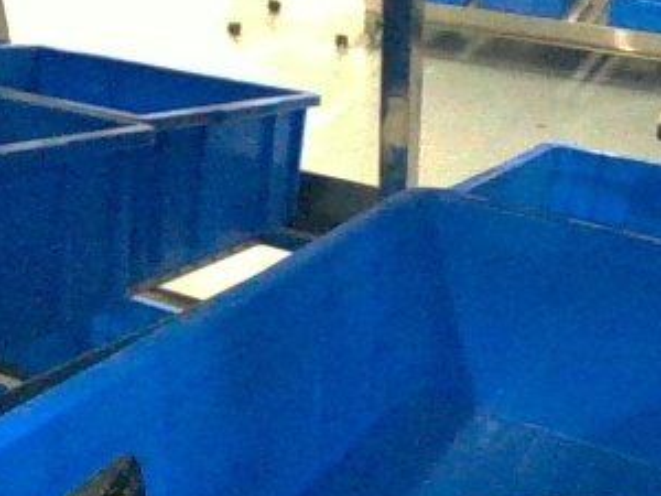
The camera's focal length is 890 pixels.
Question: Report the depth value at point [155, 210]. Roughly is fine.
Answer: 910 millimeters.

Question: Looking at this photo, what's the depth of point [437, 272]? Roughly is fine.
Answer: 627 millimeters.

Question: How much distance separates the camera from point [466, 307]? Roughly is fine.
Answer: 631 millimeters.

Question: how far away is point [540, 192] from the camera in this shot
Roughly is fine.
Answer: 961 millimeters.

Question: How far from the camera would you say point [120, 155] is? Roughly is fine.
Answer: 821 millimeters.

